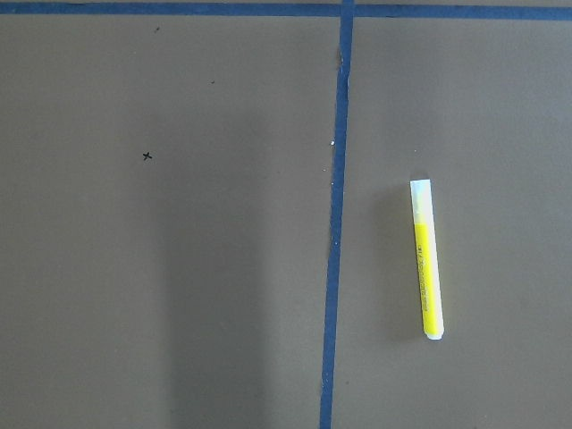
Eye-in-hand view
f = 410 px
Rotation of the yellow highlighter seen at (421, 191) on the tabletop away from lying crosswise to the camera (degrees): 84°
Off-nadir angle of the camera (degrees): 6°
